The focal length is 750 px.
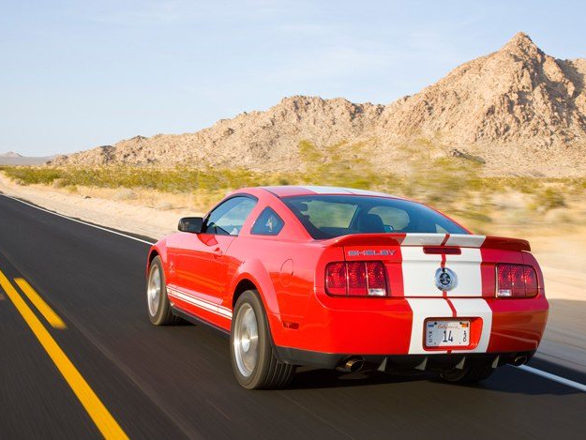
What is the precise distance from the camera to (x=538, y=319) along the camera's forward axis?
5.30m

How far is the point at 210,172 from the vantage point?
196 feet

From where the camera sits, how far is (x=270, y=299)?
5290 mm

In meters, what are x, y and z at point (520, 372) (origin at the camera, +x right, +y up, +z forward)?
(1.94, -1.30, 6.42)

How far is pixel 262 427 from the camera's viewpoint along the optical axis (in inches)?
186

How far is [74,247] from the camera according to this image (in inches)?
649

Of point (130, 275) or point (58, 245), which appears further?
point (58, 245)

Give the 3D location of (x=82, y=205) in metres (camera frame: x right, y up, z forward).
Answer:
(-10.83, 0.72, 38.79)

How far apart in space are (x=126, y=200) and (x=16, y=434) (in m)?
38.9

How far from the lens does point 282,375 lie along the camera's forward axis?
17.8 ft

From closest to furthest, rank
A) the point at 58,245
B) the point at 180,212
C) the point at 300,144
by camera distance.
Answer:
the point at 58,245, the point at 300,144, the point at 180,212

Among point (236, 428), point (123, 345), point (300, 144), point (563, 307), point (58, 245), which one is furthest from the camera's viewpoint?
point (300, 144)

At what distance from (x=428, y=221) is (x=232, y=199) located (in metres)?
1.82

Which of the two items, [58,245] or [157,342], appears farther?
[58,245]

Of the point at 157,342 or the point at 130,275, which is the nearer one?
the point at 157,342

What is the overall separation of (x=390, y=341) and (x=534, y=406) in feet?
4.54

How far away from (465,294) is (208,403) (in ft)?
6.27

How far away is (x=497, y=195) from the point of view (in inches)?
772

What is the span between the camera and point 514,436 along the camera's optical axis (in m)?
4.69

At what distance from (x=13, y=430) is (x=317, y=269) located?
2.12 metres

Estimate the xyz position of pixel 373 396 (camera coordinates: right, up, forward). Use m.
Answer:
(0.59, -1.28, 5.47)

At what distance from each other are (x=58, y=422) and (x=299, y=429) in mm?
1514

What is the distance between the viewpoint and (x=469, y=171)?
2012 cm
